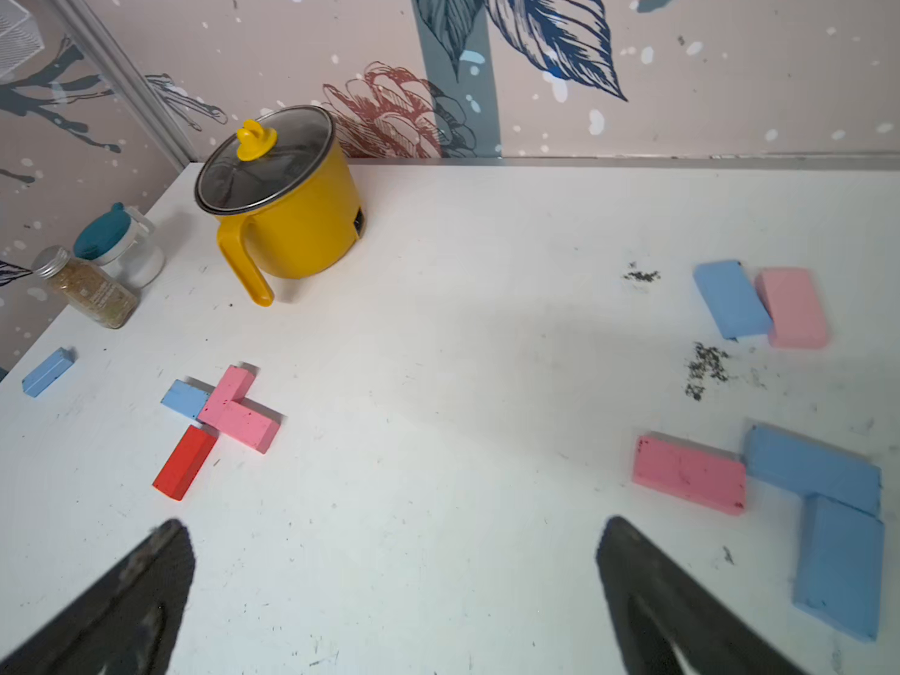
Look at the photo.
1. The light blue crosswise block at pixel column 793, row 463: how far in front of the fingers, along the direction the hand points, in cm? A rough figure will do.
The fingertips would come level with the light blue crosswise block at pixel column 793, row 463 after a forward move of 13 centimeters.
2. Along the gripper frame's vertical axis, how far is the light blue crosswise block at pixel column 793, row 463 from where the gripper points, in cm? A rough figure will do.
The TCP, moving up or down in the gripper's frame to center on the light blue crosswise block at pixel column 793, row 463, needs to go 11 centimeters down.
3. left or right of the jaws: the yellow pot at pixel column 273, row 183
The yellow pot at pixel column 273, row 183 is positioned to the gripper's left.
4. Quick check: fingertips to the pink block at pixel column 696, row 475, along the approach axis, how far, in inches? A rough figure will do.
For the fingertips to be even with the pink block at pixel column 696, row 475, the arm must advance 5 inches.
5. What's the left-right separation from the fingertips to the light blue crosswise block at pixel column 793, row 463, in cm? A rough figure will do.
Compared with the fingertips, the light blue crosswise block at pixel column 793, row 463 sits off to the side by 25 centimeters right.
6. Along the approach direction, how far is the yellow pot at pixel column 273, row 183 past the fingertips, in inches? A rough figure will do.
Projected onto the approach axis, the distance from the fingertips to the yellow pot at pixel column 273, row 183 comes to 14 inches.
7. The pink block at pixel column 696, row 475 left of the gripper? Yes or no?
no
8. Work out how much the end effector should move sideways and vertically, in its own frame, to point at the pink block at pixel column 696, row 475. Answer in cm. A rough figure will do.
The alignment correction needed for the pink block at pixel column 696, row 475 in the gripper's frame is 20 centimeters right and 13 centimeters down.
